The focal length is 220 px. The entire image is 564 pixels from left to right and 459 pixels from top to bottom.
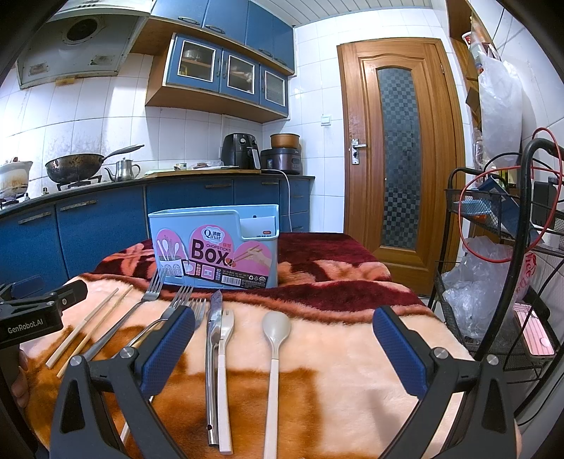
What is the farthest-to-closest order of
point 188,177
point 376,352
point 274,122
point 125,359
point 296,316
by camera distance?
point 274,122
point 188,177
point 296,316
point 376,352
point 125,359

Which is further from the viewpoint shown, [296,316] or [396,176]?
[396,176]

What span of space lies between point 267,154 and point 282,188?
0.35 meters

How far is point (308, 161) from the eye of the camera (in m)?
1.62

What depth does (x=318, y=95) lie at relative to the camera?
140.2 cm

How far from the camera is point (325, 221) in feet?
5.44

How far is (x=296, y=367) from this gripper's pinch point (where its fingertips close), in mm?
64

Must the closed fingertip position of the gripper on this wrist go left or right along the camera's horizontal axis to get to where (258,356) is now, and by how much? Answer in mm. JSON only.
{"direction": "left", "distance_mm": 21}

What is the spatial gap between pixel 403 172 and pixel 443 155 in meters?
0.31

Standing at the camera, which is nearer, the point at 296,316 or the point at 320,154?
the point at 296,316

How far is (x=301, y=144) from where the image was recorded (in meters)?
1.61

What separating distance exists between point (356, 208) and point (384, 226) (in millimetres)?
227

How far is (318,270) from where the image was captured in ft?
1.13

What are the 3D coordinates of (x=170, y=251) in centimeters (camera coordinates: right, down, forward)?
(-15.8, 0.9, 27.7)

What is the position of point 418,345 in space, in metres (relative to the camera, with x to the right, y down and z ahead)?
(0.054, 0.040, 0.067)

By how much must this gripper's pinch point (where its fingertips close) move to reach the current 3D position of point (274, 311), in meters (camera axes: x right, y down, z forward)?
(-0.010, 0.036, 0.098)

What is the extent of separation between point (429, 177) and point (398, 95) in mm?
589

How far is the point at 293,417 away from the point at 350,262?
11.76 inches

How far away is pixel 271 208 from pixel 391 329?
0.26m

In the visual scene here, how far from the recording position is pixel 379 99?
3.603ft

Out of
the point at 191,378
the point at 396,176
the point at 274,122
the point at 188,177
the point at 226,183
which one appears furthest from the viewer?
the point at 274,122

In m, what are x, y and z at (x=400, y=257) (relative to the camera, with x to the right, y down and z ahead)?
(0.801, 0.083, 1.318)

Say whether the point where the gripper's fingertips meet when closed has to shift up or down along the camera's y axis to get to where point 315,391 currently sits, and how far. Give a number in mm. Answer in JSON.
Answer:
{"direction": "down", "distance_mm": 66}

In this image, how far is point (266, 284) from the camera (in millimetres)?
291

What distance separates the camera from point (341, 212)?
5.115ft

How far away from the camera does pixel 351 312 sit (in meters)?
0.22
